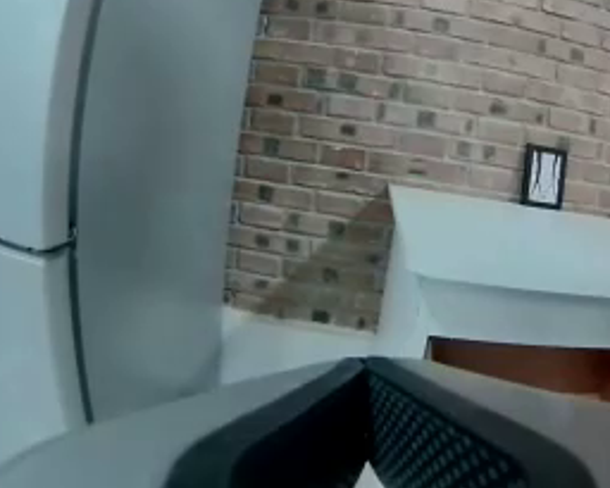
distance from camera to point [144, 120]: 43.0 cm
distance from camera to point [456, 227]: 41.4 cm
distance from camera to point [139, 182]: 45.4 cm
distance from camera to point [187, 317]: 69.6 cm
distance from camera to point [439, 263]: 27.0 cm
